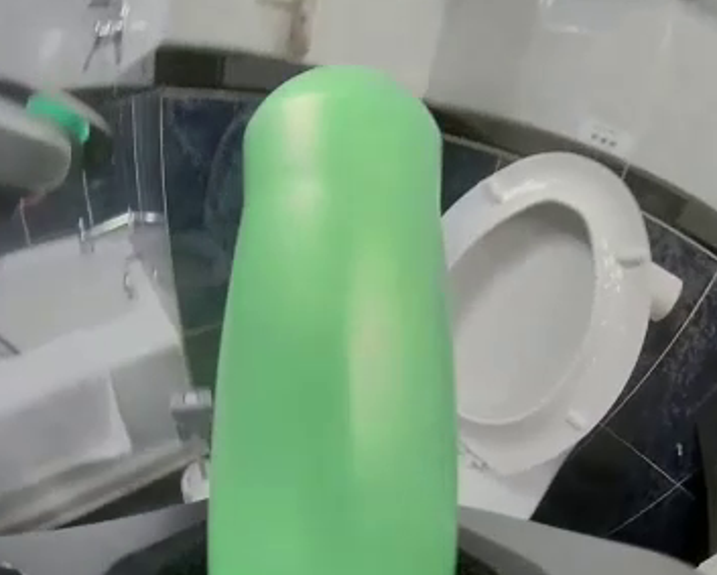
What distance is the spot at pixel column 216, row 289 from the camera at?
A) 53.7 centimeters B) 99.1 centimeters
A
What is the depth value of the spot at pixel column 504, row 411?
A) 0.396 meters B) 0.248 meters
A
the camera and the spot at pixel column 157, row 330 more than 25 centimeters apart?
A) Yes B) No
A
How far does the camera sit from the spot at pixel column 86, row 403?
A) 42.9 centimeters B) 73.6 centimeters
A
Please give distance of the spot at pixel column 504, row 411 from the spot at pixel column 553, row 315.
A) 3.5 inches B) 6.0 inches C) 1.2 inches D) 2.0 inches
B
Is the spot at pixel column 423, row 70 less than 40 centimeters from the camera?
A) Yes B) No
B
